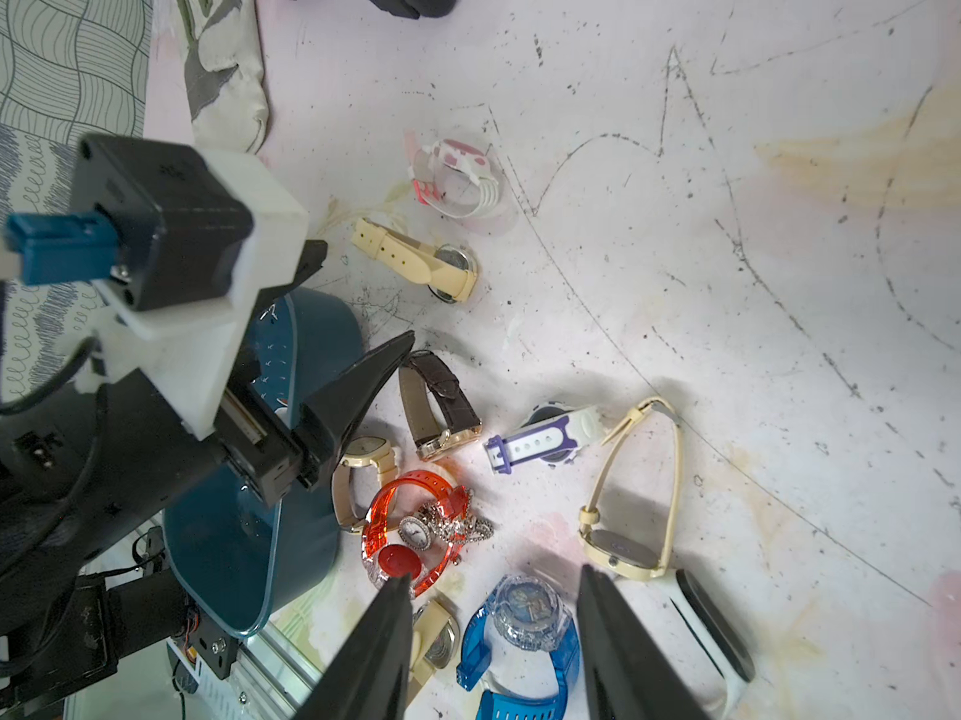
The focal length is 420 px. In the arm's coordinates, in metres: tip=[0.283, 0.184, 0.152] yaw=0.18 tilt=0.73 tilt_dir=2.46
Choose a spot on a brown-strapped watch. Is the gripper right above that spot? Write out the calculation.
Brown-strapped watch: at (424, 373)
Spot straight below the gripper: (629, 484)
Gap right in the picture ~ -0.111 m
Gap up in the picture ~ 0.054 m
Picture right, in the arm's axes = (cos(yaw), sin(yaw)) = (cos(0.18), sin(0.18)) = (0.984, 0.179)
Picture up, in the arm's axes = (-sin(yaw), cos(yaw)) = (-0.179, 0.984)
Move = gap right * picture right + gap up * picture up = -0.111 * (0.984, 0.179) + 0.054 * (-0.179, 0.984) = (-0.119, 0.033) m
New position = tip + move = (0.283, 0.184) + (-0.119, 0.033) = (0.164, 0.217) m
Distance to move = sqrt((-0.119)**2 + 0.033**2) = 0.123 m
Lined up (within 0.02 m)? 0.123 >= 0.02, so no
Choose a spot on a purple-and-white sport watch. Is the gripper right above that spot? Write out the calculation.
Purple-and-white sport watch: at (560, 429)
Spot straight below the gripper: (629, 484)
Gap right in the picture ~ -0.026 m
Gap up in the picture ~ 0.027 m
Picture right, in the arm's axes = (cos(yaw), sin(yaw)) = (cos(0.18), sin(0.18)) = (0.984, 0.179)
Picture up, in the arm's axes = (-sin(yaw), cos(yaw)) = (-0.179, 0.984)
Move = gap right * picture right + gap up * picture up = -0.026 * (0.984, 0.179) + 0.027 * (-0.179, 0.984) = (-0.030, 0.022) m
New position = tip + move = (0.283, 0.184) + (-0.030, 0.022) = (0.253, 0.206) m
Distance to move = sqrt((-0.030)**2 + 0.022**2) = 0.037 m
Lined up (within 0.02 m)? 0.037 >= 0.02, so no
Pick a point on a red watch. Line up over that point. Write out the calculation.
Red watch: at (391, 561)
Spot straight below the gripper: (629, 484)
Gap right in the picture ~ -0.146 m
Gap up in the picture ~ -0.059 m
Picture right, in the arm's axes = (cos(yaw), sin(yaw)) = (cos(0.18), sin(0.18)) = (0.984, 0.179)
Picture up, in the arm's axes = (-sin(yaw), cos(yaw)) = (-0.179, 0.984)
Move = gap right * picture right + gap up * picture up = -0.146 * (0.984, 0.179) + (-0.059) * (-0.179, 0.984) = (-0.133, -0.084) m
New position = tip + move = (0.283, 0.184) + (-0.133, -0.084) = (0.150, 0.100) m
Distance to move = sqrt((-0.133)**2 + (-0.084)**2) = 0.157 m
Lined up to begin with (within 0.02 m)? 0.157 >= 0.02, so no
